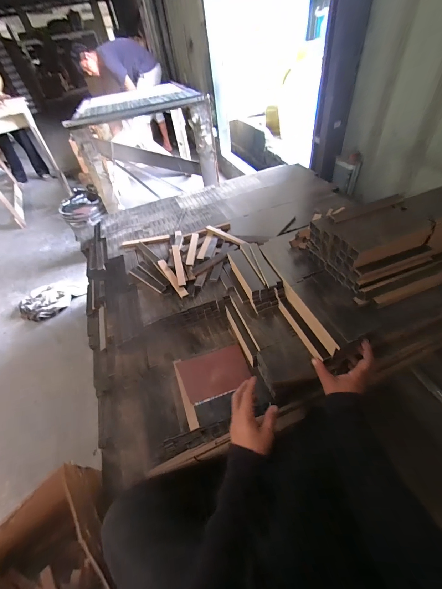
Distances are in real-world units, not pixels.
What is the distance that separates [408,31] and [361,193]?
522mm

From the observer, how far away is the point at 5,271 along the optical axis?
1.905 meters

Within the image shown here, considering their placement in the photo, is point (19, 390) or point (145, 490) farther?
point (19, 390)

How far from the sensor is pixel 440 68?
0.687m

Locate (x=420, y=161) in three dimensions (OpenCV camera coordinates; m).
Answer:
(0.689, -0.459, 0.838)

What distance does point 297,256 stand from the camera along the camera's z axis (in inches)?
24.90

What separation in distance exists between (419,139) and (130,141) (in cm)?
242.6

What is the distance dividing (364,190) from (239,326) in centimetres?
95.6

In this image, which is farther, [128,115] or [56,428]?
[128,115]

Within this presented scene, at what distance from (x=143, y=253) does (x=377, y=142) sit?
101.6 cm

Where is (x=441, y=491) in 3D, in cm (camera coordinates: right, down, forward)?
(82.0, 73.3, 90.2)

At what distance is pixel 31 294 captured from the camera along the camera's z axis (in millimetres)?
1581

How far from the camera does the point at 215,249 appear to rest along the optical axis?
0.787 m

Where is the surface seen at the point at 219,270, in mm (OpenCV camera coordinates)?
(-5, -73, 720)

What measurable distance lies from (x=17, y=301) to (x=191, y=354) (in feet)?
5.362

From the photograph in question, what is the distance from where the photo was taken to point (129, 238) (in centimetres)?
93.9

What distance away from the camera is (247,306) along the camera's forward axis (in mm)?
630

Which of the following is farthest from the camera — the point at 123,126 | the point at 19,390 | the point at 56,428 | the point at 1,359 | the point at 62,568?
the point at 123,126

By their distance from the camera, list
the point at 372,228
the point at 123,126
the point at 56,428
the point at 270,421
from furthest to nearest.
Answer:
the point at 123,126, the point at 56,428, the point at 372,228, the point at 270,421

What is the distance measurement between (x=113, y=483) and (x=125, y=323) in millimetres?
420

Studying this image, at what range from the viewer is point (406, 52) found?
755 millimetres

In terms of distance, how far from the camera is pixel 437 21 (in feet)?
2.159

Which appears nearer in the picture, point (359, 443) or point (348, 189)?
point (359, 443)
